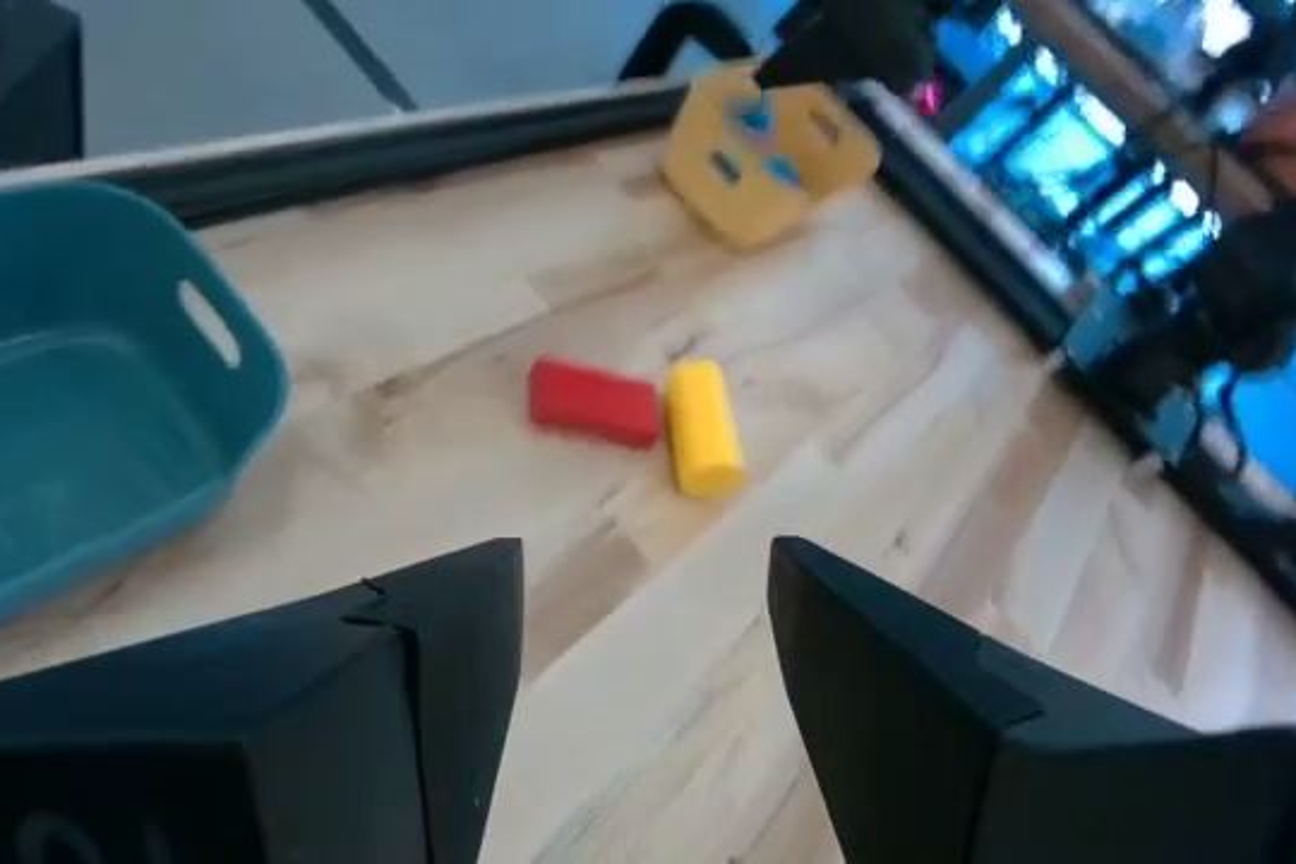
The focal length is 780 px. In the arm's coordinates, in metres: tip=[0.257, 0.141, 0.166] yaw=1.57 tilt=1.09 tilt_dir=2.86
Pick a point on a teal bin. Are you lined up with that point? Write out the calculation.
Teal bin: pixel (44, 370)
Spot straight below the gripper: (341, 820)
Error right in the picture ≈ -0.124 m
Error up in the picture ≈ 0.123 m
Picture right, in the arm's axes = (cos(yaw), sin(yaw)) = (cos(1.57), sin(1.57)) = (0.001, 1.000)
Picture up, in the arm's axes = (-sin(yaw), cos(yaw)) = (-1.000, 0.001)
Move = error right × picture right + error up × picture up = -0.124 × (0.001, 1.000) + 0.123 × (-1.000, 0.001) = (-0.123, -0.124) m
Target = tip + move = (0.257, 0.141) + (-0.123, -0.124) = (0.134, 0.017) m
Distance to move = √((-0.123)² + (-0.124)²) = 0.175 m
Lined up (within 0.02 m)? 0.175 ≥ 0.02, so no
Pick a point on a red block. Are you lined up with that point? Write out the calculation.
Red block: pixel (598, 404)
Spot straight below the gripper: (341, 820)
Error right in the picture ≈ 0.077 m
Error up in the picture ≈ 0.176 m
Picture right, in the arm's axes = (cos(yaw), sin(yaw)) = (cos(1.57), sin(1.57)) = (0.001, 1.000)
Picture up, in the arm's axes = (-sin(yaw), cos(yaw)) = (-1.000, 0.001)
Move = error right × picture right + error up × picture up = 0.077 × (0.001, 1.000) + 0.176 × (-1.000, 0.001) = (-0.176, 0.077) m
Target = tip + move = (0.257, 0.141) + (-0.176, 0.077) = (0.081, 0.218) m
Distance to move = √((-0.176)² + 0.077²) = 0.192 m
Lined up (within 0.02 m)? 0.192 ≥ 0.02, so no
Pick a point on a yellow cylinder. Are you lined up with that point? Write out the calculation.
Yellow cylinder: pixel (704, 433)
Spot straight below the gripper: (341, 820)
Error right in the picture ≈ 0.126 m
Error up in the picture ≈ 0.170 m
Picture right, in the arm's axes = (cos(yaw), sin(yaw)) = (cos(1.57), sin(1.57)) = (0.001, 1.000)
Picture up, in the arm's axes = (-sin(yaw), cos(yaw)) = (-1.000, 0.001)
Move = error right × picture right + error up × picture up = 0.126 × (0.001, 1.000) + 0.170 × (-1.000, 0.001) = (-0.170, 0.126) m
Target = tip + move = (0.257, 0.141) + (-0.170, 0.126) = (0.087, 0.267) m
Distance to move = √((-0.170)² + 0.126²) = 0.212 m
Lined up (within 0.02 m)? 0.212 ≥ 0.02, so no
